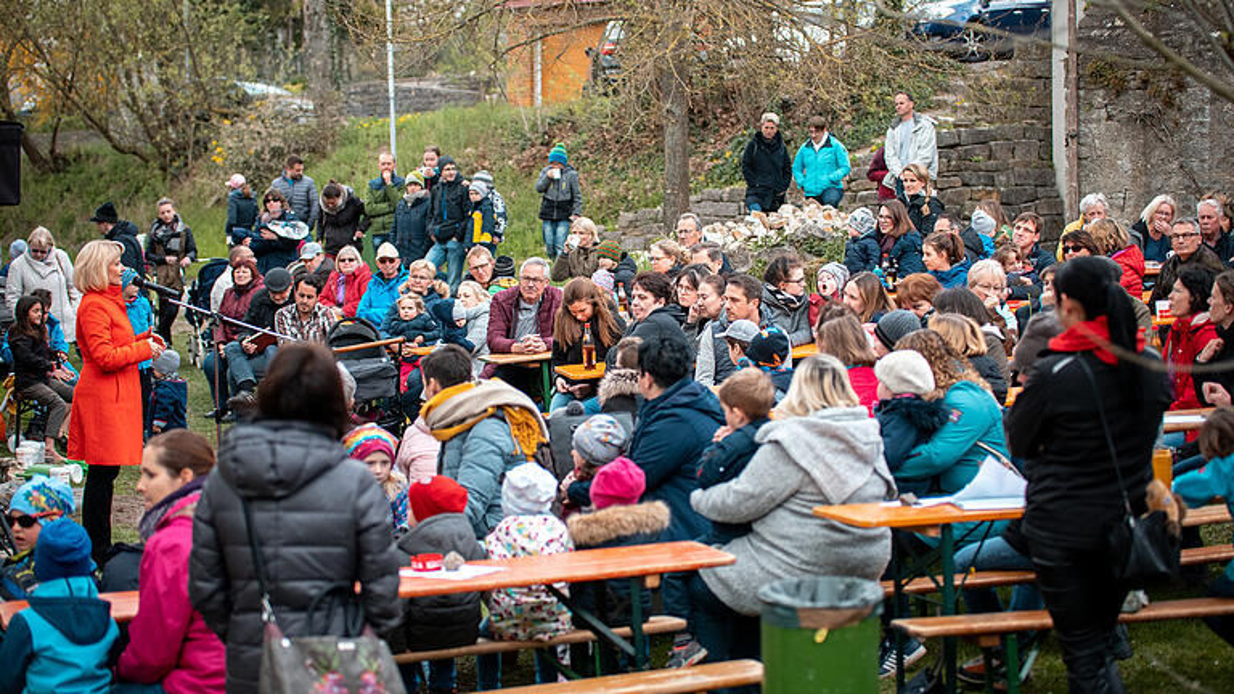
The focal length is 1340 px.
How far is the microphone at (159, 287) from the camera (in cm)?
896.9
